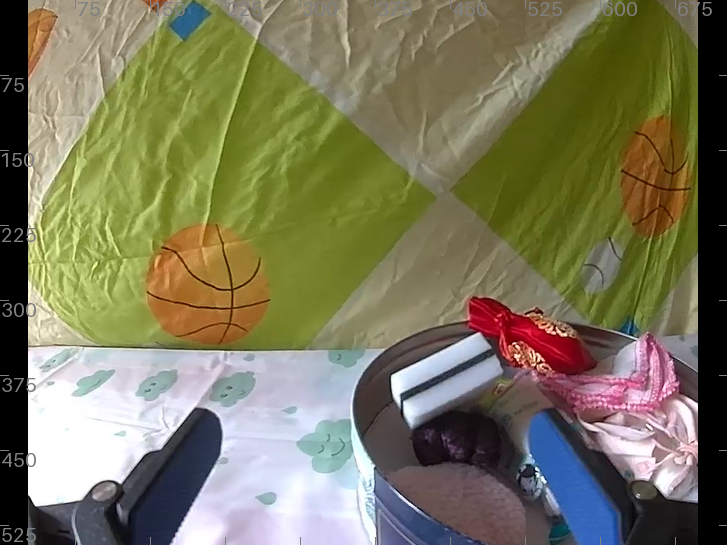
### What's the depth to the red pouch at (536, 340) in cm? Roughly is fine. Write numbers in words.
Twenty-five centimetres

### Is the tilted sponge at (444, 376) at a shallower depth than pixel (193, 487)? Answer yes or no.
No

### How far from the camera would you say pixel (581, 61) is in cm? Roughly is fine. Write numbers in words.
Thirty-one centimetres

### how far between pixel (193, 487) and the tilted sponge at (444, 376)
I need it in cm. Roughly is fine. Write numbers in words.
Fifteen centimetres

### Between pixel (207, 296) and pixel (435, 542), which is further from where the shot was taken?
Pixel (207, 296)

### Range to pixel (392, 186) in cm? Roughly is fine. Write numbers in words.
Thirty-five centimetres

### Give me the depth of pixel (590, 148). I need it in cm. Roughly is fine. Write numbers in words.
Thirty-six centimetres

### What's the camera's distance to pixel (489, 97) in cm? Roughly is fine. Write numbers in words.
Thirty-three centimetres

